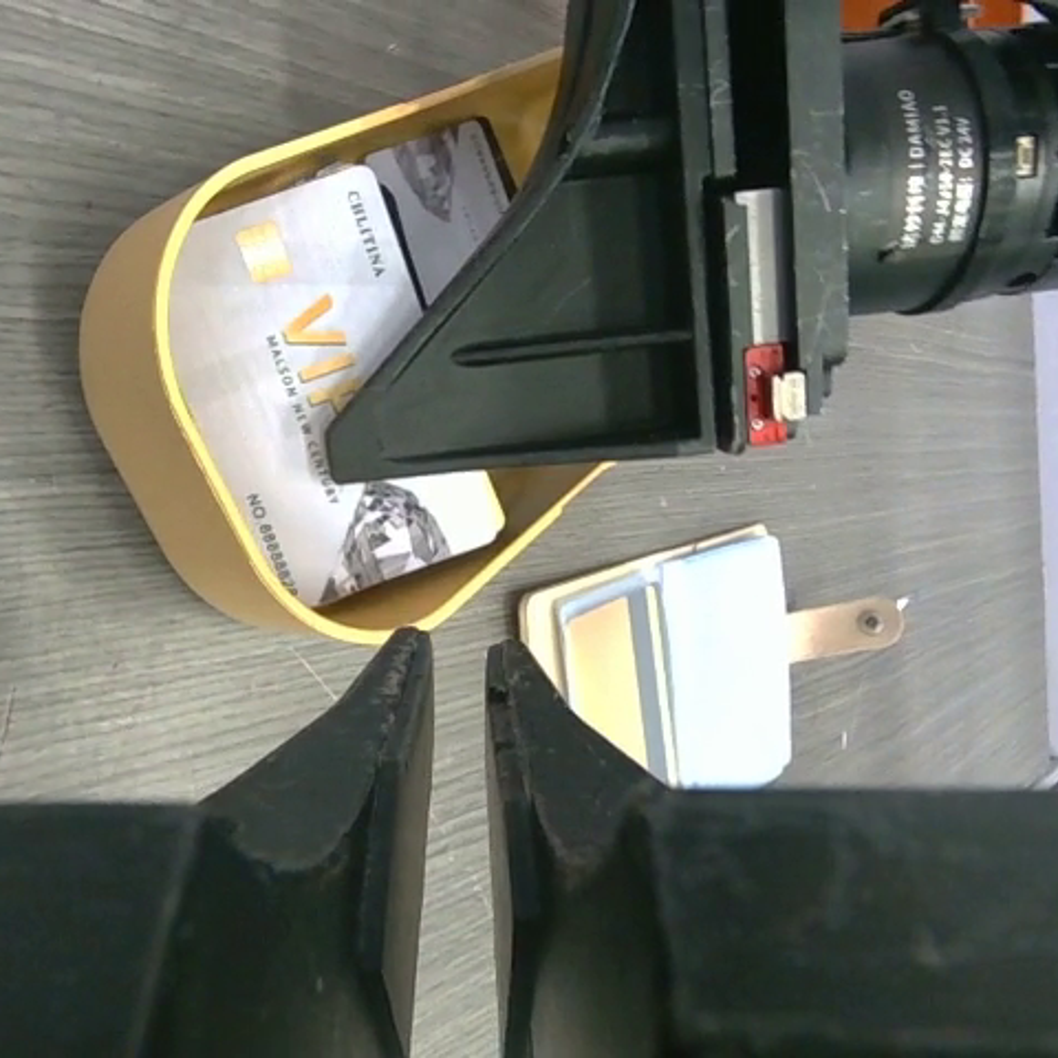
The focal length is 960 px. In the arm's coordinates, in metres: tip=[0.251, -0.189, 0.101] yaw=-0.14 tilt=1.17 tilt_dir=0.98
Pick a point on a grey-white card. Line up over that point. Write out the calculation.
Grey-white card: pixel (276, 331)
Going straight down, the gripper lands at: (173, 642)
Offset right in the image ≈ 0.010 m
Offset up in the image ≈ 0.067 m
Image right, in the arm's axes = (cos(yaw), sin(yaw)) = (cos(-0.14), sin(-0.14)) = (0.990, -0.140)
Image up, in the arm's axes = (-sin(yaw), cos(yaw)) = (0.140, 0.990)
Move = offset right × image right + offset up × image up = 0.010 × (0.990, -0.140) + 0.067 × (0.140, 0.990) = (0.019, 0.065) m
Target = tip + move = (0.251, -0.189) + (0.019, 0.065) = (0.270, -0.124) m
Length of the move = √(0.019² + 0.065²) = 0.068 m
Already lined up (within 0.02 m)? 0.068 ≥ 0.02, so no
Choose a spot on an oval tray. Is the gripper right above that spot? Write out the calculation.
Oval tray: pixel (124, 331)
Going straight down, the gripper lands at: (173, 642)
Offset right in the image ≈ -0.029 m
Offset up in the image ≈ 0.056 m
Image right, in the arm's axes = (cos(yaw), sin(yaw)) = (cos(-0.14), sin(-0.14)) = (0.990, -0.140)
Image up, in the arm's axes = (-sin(yaw), cos(yaw)) = (0.140, 0.990)
Move = offset right × image right + offset up × image up = -0.029 × (0.990, -0.140) + 0.056 × (0.140, 0.990) = (-0.021, 0.060) m
Target = tip + move = (0.251, -0.189) + (-0.021, 0.060) = (0.230, -0.129) m
Length of the move = √((-0.021)² + 0.060²) = 0.064 m
Lined up (within 0.02 m)? 0.064 ≥ 0.02, so no
